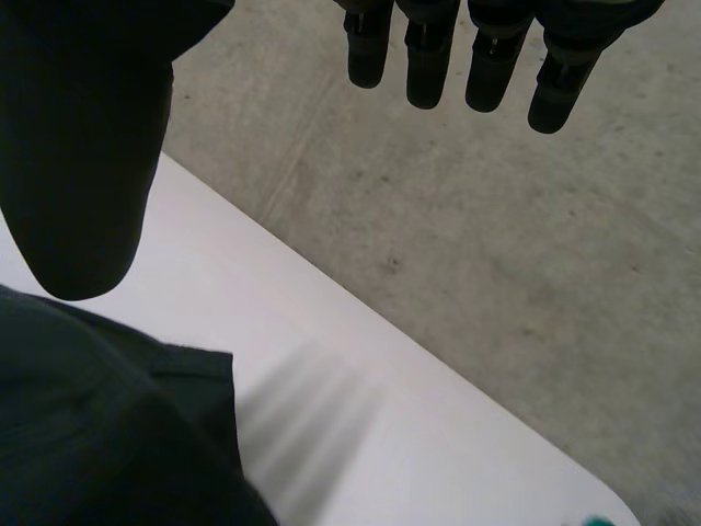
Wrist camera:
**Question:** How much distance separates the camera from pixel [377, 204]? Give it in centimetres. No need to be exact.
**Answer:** 61 cm

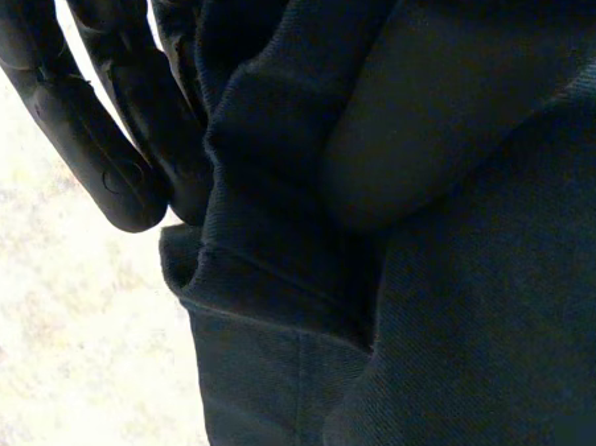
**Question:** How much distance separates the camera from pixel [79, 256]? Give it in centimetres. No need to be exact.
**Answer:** 62 cm

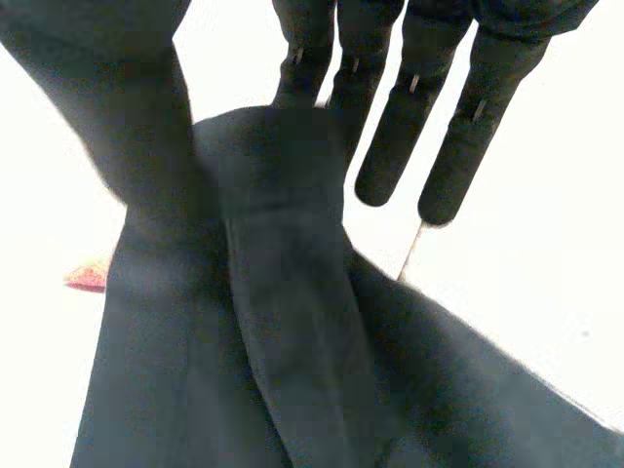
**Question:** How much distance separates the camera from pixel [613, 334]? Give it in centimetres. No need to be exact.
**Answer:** 54 cm

